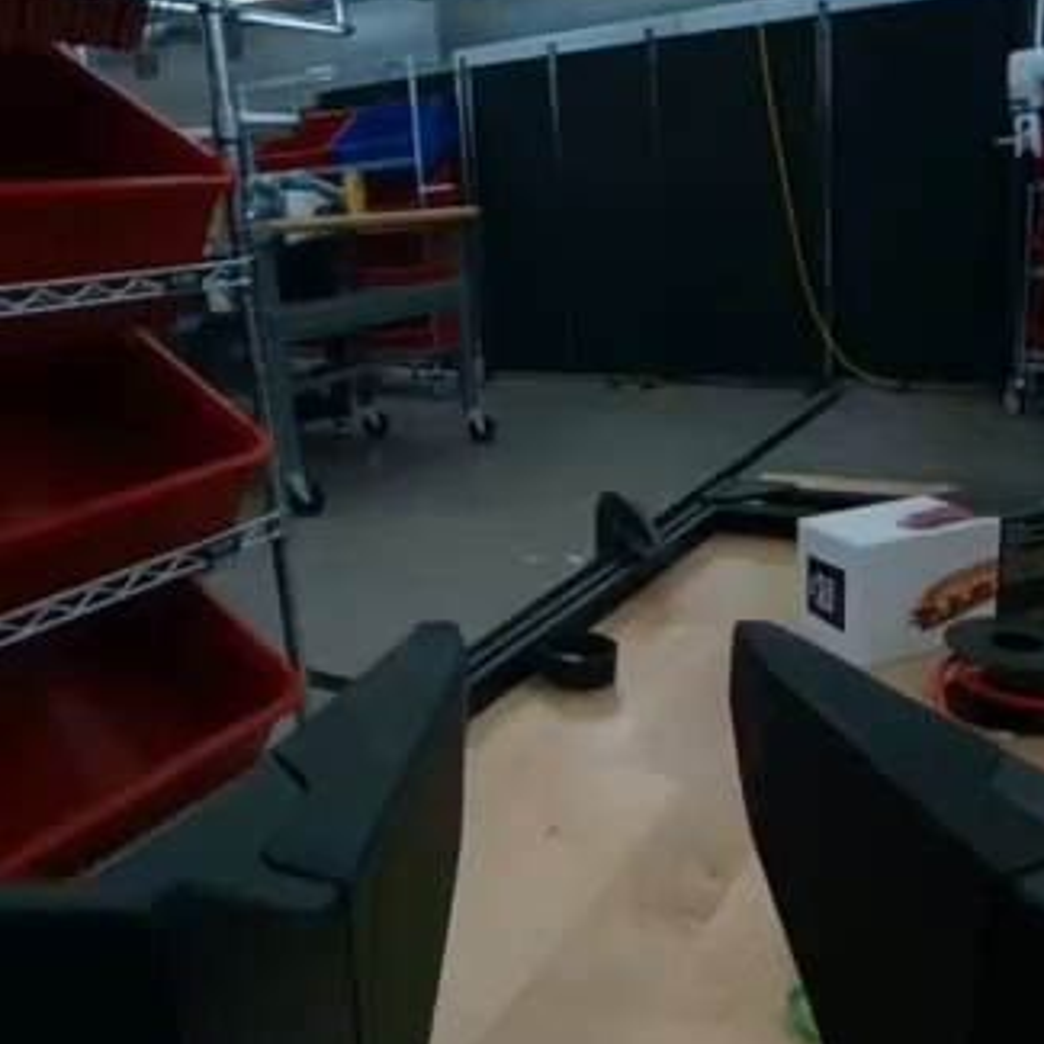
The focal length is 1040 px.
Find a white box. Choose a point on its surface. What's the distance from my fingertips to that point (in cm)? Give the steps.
Where the fingertips would meet: at (614, 670), depth ~ 11.0 cm
White box: at (901, 570), depth ~ 55.6 cm
Ahead = object depth - fingertip depth = 55.6 - 11.0 = 44.6 cm
Right of the fingertips ~ 19.5 cm
Down from the fingertips ~ 2.5 cm
Straight-line distance = sqrt(ahead**2 + right**2 + down**2) = sqrt(44.6**2 + 19.5**2 + 2.5**2) = 48.7 cm
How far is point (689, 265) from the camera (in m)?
4.641
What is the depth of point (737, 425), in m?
4.026
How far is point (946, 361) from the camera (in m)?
4.210
